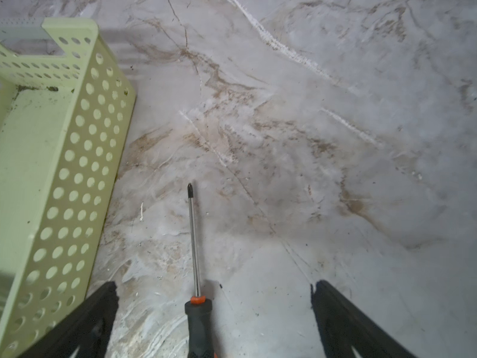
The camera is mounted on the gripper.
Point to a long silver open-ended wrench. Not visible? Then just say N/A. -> N/A
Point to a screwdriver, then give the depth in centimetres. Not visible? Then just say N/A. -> (x=196, y=322), 17.1 centimeters
